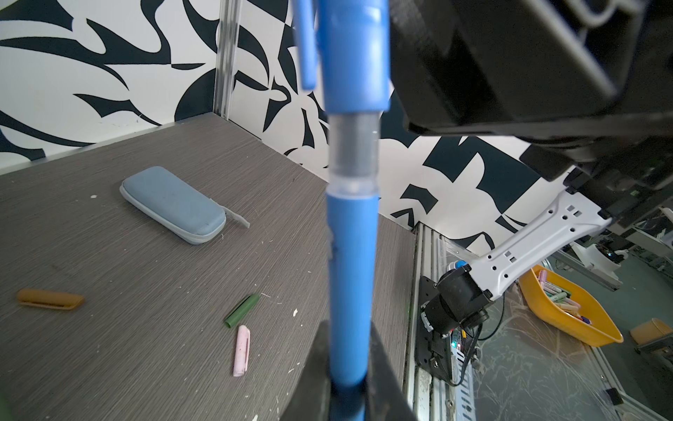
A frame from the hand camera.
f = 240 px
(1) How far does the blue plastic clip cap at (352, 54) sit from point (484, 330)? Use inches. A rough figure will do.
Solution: roughly 26in
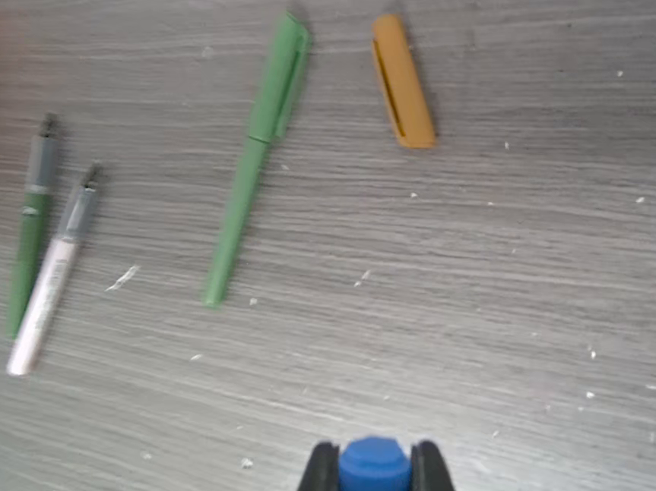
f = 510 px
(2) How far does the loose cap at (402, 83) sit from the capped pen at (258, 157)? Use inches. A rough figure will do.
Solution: roughly 3in
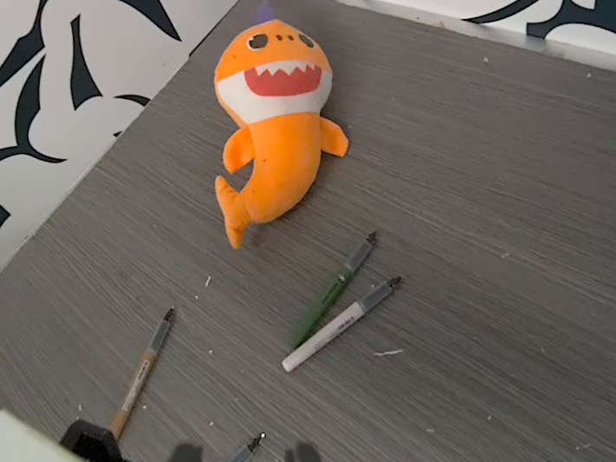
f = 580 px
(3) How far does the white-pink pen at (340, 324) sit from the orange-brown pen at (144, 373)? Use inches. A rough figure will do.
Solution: roughly 7in
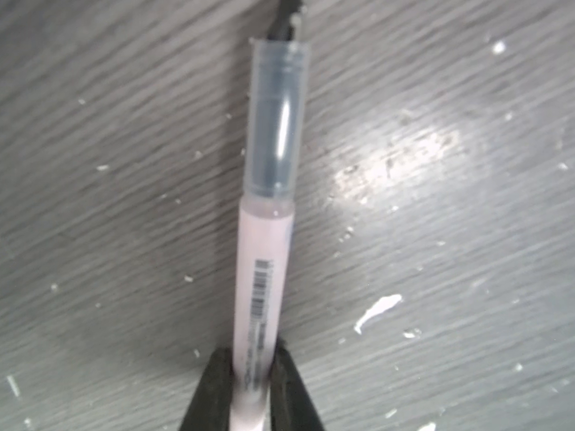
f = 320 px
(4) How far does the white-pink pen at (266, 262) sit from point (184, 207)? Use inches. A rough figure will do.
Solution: roughly 1in
